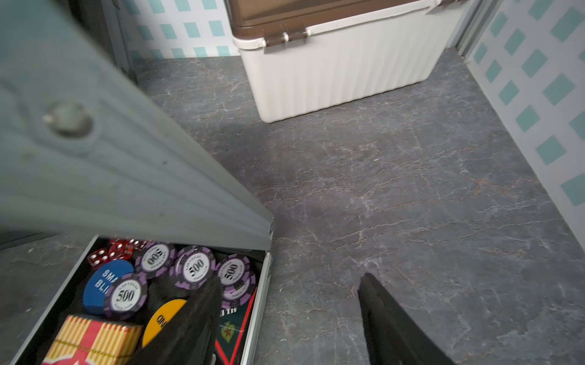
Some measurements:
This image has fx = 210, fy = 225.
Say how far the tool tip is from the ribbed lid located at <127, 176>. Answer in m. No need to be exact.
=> 0.08
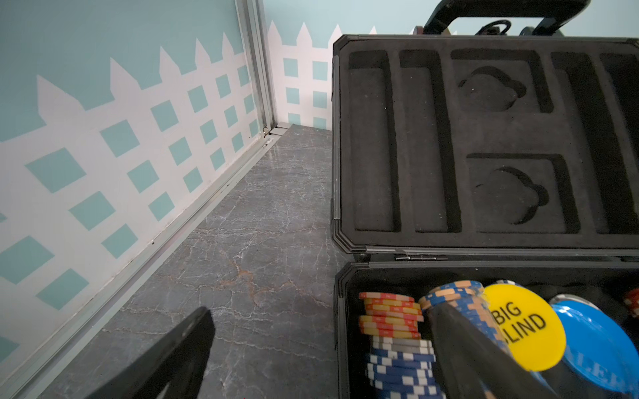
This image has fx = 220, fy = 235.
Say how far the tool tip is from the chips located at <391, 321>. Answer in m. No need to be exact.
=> 0.07
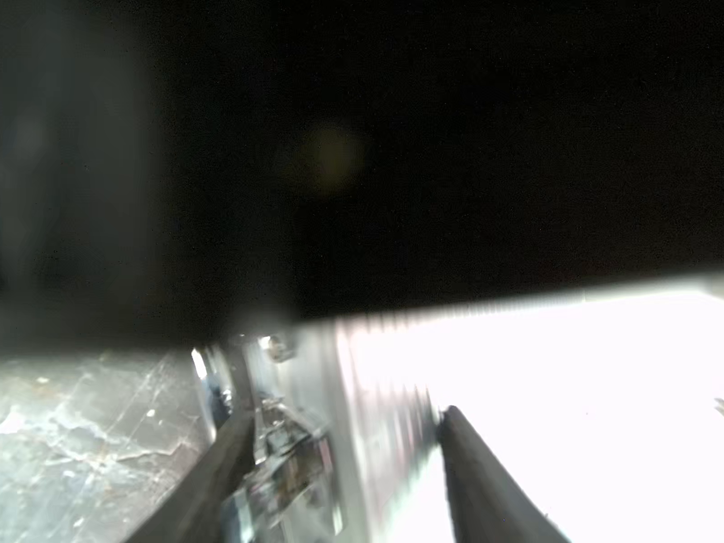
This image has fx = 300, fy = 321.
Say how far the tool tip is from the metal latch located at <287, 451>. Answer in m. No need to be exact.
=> 0.02
